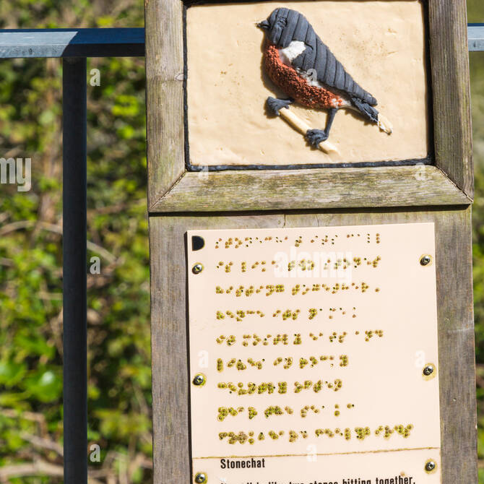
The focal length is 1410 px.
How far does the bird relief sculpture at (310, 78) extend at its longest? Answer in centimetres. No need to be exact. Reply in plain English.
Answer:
It's about 11 centimeters long.
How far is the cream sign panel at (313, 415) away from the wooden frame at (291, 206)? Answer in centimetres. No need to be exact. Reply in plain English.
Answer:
~14 centimeters
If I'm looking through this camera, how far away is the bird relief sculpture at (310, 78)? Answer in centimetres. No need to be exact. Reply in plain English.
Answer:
91 centimeters.
